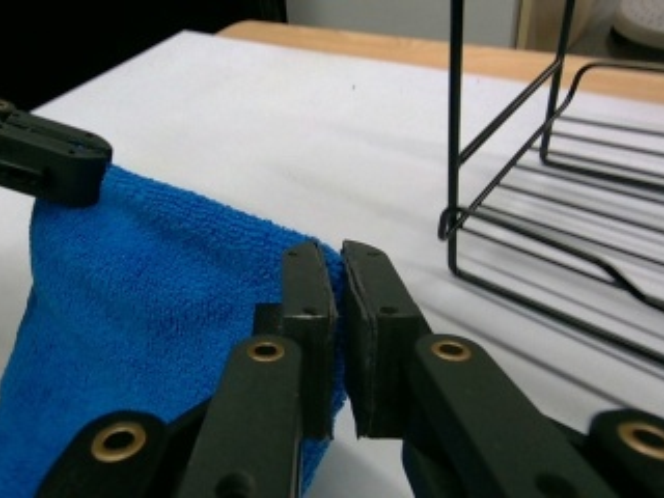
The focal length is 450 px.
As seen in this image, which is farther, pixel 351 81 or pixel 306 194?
pixel 351 81

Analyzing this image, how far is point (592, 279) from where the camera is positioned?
220 millimetres

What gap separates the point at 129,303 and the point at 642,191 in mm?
262

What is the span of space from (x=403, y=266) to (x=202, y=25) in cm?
158.3

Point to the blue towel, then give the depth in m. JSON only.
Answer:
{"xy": [152, 312], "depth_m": 0.146}

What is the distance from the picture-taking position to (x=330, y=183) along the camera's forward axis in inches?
12.02

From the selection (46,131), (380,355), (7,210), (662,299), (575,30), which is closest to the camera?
(380,355)

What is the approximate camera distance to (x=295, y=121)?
376mm

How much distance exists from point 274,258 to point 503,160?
0.741ft

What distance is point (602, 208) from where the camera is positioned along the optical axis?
0.823 ft

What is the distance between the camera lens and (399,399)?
7.7 cm

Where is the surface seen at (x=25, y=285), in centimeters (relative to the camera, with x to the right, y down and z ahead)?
(-20.3, 2.4, 28.1)

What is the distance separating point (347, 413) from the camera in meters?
0.19

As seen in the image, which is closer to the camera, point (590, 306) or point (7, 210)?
point (590, 306)

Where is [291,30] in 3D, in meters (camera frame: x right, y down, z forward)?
(-0.052, -0.279, 0.569)

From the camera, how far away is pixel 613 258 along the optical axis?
0.744 feet

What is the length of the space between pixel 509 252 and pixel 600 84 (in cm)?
22.0

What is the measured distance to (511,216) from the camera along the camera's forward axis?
0.26m
